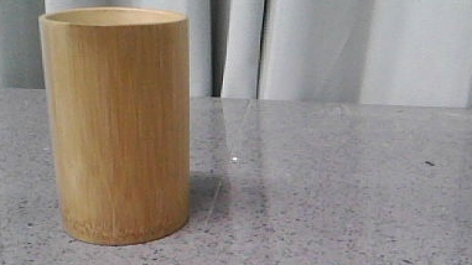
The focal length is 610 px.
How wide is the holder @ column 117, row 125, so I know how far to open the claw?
Probably around 7.9cm.
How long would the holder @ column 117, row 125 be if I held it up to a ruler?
It's 14.9cm long.
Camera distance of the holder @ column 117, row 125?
About 33.4cm.
